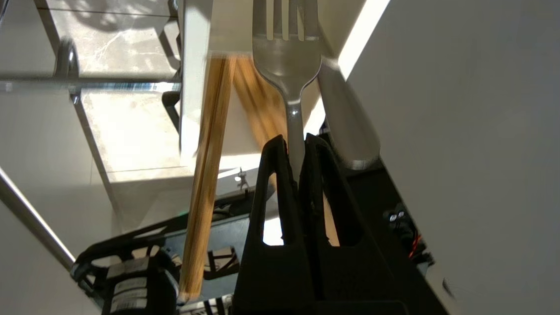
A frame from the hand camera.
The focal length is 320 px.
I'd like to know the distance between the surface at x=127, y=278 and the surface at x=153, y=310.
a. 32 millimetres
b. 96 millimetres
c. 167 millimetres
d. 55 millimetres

d.

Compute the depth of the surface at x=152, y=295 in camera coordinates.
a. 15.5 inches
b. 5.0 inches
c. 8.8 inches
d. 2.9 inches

a.

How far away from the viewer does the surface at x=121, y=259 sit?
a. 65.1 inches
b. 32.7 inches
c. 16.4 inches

c.

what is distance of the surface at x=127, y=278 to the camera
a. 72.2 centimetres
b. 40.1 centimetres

b.

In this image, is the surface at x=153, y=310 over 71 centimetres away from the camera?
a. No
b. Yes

a.

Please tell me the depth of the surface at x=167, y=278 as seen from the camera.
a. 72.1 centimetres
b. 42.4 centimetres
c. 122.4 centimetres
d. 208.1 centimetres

b.

